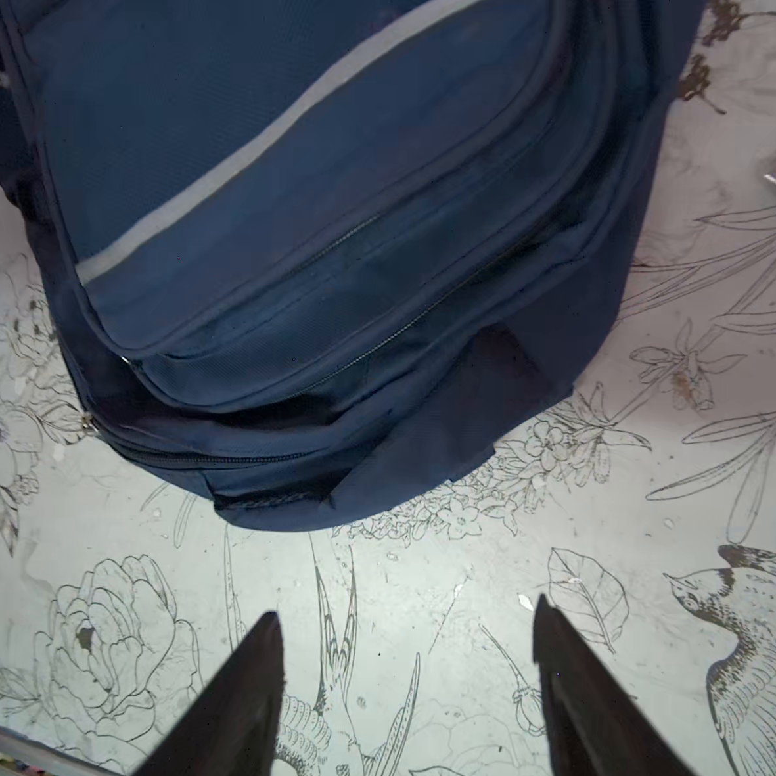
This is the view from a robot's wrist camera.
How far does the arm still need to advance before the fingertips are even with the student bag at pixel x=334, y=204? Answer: 105mm
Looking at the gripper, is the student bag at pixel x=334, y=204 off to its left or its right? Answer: left
